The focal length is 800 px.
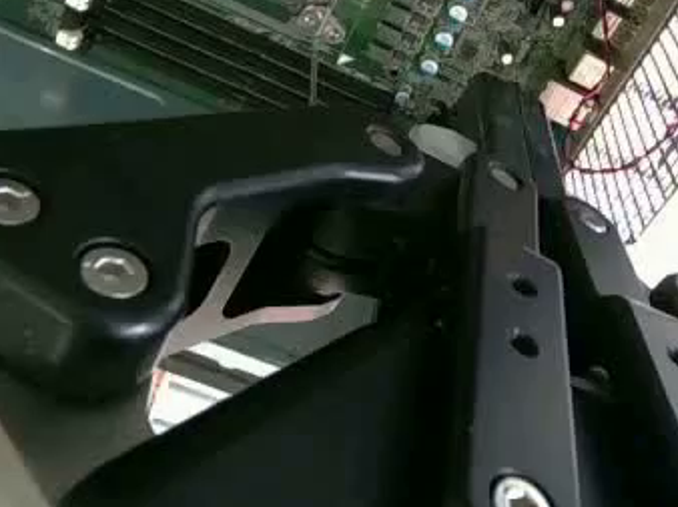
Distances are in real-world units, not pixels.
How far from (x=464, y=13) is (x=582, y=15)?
52mm

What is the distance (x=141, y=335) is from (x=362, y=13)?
301mm

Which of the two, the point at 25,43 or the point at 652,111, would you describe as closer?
the point at 652,111

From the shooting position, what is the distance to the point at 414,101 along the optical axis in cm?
37.2

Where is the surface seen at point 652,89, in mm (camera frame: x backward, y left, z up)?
(-281, -117, 61)

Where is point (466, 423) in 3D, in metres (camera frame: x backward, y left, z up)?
(-0.070, -0.011, -0.015)

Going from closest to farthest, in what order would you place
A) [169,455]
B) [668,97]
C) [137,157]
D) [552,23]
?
[169,455]
[137,157]
[668,97]
[552,23]

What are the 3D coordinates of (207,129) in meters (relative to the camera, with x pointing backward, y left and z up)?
(-0.100, 0.016, 0.015)

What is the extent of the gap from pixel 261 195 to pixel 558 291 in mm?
37

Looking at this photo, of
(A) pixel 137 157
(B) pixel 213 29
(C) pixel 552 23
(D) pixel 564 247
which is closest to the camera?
(A) pixel 137 157

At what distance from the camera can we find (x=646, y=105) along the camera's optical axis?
0.919 feet

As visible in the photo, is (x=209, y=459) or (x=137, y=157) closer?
(x=209, y=459)

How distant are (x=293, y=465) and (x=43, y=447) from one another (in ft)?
0.069

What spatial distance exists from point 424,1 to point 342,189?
0.856 ft

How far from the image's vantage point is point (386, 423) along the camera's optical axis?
3.01 inches

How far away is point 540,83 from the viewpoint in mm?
353

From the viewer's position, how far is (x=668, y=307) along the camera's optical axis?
0.108 metres

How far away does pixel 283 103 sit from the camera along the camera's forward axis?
15.04 inches

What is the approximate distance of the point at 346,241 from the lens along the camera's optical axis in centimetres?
11.0

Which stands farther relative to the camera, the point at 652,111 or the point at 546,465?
the point at 652,111

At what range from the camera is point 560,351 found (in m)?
0.083

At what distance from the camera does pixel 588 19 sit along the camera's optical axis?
0.331 m
